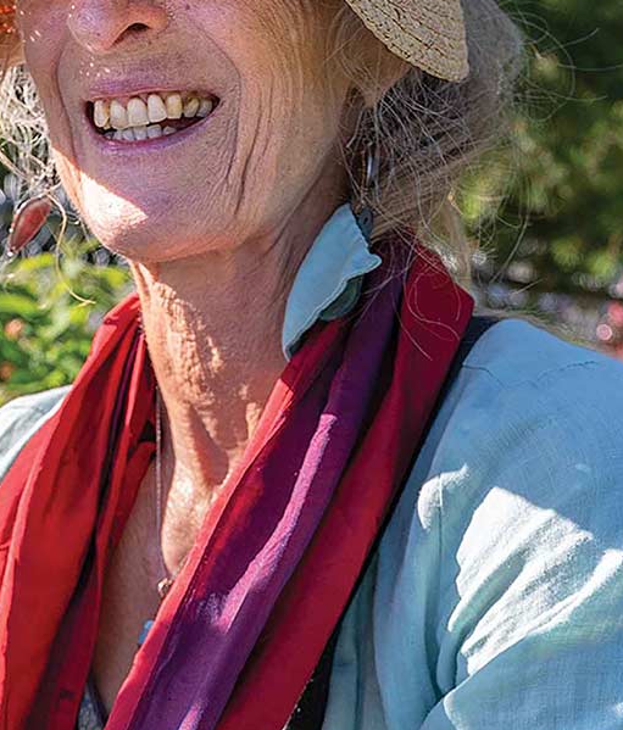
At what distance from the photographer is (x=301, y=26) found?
66.5 inches

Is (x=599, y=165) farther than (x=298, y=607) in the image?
Yes

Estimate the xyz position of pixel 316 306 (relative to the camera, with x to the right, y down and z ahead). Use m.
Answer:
(0.00, -0.06, 1.59)

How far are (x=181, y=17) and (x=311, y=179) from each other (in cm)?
23

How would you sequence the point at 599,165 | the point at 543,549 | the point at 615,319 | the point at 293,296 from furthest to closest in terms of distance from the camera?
the point at 615,319 → the point at 599,165 → the point at 293,296 → the point at 543,549

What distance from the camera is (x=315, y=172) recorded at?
68.4 inches

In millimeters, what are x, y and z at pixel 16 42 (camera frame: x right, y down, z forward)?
(-403, -441, 2095)

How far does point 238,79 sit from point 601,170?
155 inches

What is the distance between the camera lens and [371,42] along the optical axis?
1.74 metres

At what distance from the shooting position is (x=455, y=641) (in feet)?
4.61

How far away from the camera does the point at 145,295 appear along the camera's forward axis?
1.79 metres

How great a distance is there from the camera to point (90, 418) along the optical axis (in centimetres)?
185

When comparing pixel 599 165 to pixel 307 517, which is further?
pixel 599 165

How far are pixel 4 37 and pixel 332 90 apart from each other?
1.94 feet

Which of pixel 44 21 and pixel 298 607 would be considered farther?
pixel 44 21

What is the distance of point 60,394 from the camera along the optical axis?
1.98 m

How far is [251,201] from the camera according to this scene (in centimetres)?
166

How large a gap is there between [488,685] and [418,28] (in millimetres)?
704

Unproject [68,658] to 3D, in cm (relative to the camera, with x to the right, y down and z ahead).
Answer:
(-27, 33, 169)

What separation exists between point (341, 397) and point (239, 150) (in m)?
0.30

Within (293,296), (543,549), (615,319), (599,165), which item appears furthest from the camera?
(615,319)

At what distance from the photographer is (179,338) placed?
176 cm

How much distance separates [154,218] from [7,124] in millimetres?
604
